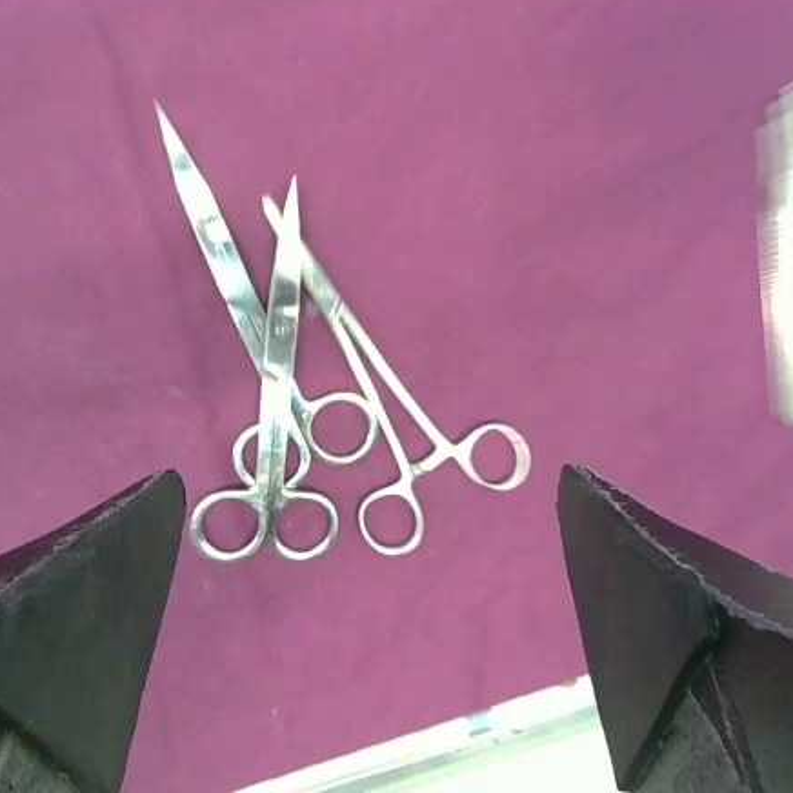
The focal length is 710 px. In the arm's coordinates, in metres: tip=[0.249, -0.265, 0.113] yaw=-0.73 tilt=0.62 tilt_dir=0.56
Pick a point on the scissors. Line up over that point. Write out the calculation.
Scissors: pixel (350, 333)
Where the gripper would land: (325, 355)
Error right in the image ≈ 0.009 m
Error up in the image ≈ 0.007 m
Image right, in the arm's axes = (cos(yaw), sin(yaw)) = (cos(-0.73), sin(-0.73)) = (0.745, -0.667)
Image up, in the arm's axes = (-sin(yaw), cos(yaw)) = (0.667, 0.745)
Move = error right × image right + error up × image up = 0.009 × (0.745, -0.667) + 0.007 × (0.667, 0.745) = (0.011, -0.001) m
Goal = tip + move = (0.249, -0.265) + (0.011, -0.001) = (0.260, -0.266) m
Distance to move = √(0.011² + (-0.001)²) = 0.011 m
Lined up already (within 0.02 m)? 0.011 < 0.02, so yes
